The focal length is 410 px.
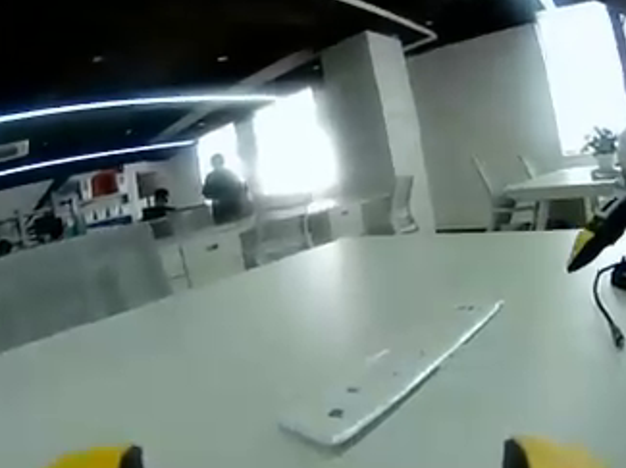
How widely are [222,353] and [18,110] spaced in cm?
509.7

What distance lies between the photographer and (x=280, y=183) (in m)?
6.122

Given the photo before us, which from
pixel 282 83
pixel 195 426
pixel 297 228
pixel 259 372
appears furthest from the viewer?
pixel 282 83

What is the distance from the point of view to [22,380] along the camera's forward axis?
40.4cm

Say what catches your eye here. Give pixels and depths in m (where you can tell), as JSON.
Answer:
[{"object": "black cable", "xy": [617, 334]}, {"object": "white power strip", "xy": [388, 374], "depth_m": 0.310}]

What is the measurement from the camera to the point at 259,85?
5.511m

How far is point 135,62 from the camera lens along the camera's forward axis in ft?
12.731

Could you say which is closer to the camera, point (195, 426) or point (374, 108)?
point (195, 426)

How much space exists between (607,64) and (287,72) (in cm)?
409.8

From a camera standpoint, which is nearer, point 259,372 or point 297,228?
point 259,372

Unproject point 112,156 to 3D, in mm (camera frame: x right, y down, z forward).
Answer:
(-3139, -1249, 5778)

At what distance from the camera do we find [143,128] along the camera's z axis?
19.149ft

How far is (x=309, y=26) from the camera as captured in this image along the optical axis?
4.098 meters

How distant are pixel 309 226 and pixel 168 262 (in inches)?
42.95

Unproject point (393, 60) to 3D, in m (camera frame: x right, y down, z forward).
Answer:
(0.967, -2.104, 4.540)

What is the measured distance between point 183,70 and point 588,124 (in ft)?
15.774

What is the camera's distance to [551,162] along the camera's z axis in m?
4.121

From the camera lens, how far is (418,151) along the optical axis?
15.326 feet
